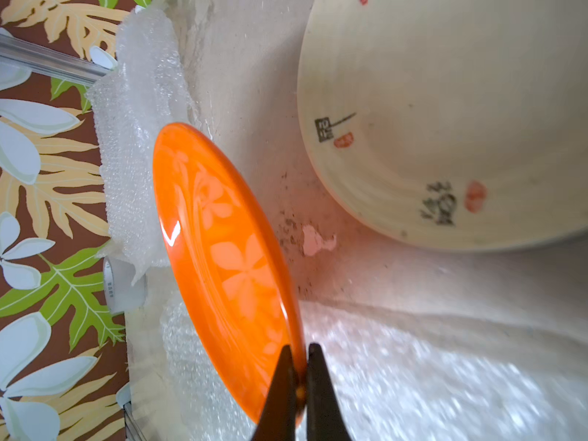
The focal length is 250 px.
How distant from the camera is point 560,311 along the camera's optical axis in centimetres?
9.5

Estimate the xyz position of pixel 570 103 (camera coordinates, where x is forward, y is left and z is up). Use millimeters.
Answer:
(85, -96, 38)

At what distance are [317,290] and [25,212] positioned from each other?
64.4cm

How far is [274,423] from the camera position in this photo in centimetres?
6.1

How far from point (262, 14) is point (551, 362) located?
267 mm

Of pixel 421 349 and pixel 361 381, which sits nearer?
pixel 421 349

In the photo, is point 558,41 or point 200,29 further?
point 200,29

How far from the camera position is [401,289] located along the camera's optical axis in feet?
0.45

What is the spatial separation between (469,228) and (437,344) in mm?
62

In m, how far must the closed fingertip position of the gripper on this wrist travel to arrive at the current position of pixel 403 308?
0.07

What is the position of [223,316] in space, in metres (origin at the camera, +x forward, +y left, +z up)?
(0.157, 0.044, -0.056)

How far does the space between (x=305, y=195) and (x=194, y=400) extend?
316 mm

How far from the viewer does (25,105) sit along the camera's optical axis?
19.84 inches

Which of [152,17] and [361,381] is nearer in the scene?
[361,381]

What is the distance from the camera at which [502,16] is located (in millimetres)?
96

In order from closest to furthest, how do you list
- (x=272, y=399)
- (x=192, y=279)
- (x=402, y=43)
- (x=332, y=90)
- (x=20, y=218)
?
(x=272, y=399) < (x=402, y=43) < (x=332, y=90) < (x=192, y=279) < (x=20, y=218)

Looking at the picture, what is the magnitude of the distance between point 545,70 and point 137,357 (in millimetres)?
668

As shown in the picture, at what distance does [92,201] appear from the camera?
1.895 feet

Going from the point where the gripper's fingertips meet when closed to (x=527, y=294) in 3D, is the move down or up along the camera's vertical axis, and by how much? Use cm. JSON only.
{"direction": "up", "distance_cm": 2.2}

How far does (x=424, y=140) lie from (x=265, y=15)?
6.63 inches

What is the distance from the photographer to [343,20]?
132 mm

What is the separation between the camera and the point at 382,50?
0.13m

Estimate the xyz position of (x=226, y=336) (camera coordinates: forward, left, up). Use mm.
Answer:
(157, 42, -69)

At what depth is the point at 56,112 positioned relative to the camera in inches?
21.15

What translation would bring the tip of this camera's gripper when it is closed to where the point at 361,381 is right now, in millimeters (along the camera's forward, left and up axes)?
(61, -42, -44)

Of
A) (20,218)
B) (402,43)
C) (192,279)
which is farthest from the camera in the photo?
(20,218)

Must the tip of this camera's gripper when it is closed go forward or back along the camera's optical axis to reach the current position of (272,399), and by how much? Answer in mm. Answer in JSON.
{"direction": "back", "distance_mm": 27}
